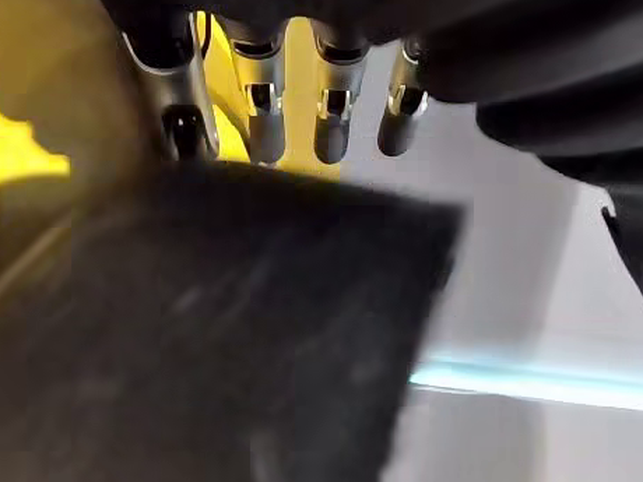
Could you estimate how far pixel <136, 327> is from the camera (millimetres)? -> 66
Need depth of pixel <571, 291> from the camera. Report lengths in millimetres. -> 596
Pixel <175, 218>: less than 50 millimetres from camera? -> No.
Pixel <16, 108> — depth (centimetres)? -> 7.0
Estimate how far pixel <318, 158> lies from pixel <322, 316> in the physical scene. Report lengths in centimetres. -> 13.3
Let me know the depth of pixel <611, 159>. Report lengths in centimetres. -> 7.1
